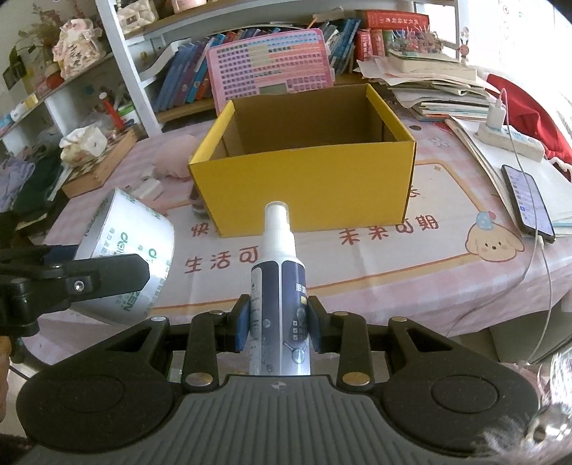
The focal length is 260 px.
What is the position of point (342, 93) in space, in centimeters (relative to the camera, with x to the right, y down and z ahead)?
(10.8, -23.6, 38.1)

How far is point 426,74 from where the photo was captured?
444mm

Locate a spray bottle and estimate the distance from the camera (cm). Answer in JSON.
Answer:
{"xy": [277, 272], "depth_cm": 13.2}

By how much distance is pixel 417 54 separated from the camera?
1.592 ft

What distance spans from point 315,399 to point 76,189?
2.465 ft

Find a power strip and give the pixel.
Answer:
(507, 143)

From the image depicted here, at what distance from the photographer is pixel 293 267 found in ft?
0.45

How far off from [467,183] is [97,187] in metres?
0.79

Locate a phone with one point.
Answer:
[527,202]

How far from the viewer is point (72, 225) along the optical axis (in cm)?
47.2

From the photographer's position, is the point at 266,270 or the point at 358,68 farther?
the point at 358,68

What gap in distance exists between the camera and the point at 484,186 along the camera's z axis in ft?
1.08

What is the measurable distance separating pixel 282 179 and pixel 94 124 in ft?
2.45

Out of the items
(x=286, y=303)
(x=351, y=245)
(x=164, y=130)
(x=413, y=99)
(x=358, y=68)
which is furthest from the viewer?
(x=164, y=130)

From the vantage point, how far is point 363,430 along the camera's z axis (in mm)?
39

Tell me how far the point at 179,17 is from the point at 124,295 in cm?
71.5

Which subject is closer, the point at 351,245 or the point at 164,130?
the point at 351,245

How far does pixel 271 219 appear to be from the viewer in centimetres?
16.0

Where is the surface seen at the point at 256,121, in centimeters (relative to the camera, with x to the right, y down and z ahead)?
(-3.3, -19.9, 42.3)

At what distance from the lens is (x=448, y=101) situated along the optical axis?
1.453 ft

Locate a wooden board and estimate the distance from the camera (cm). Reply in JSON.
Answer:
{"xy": [100, 161], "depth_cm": 55.8}
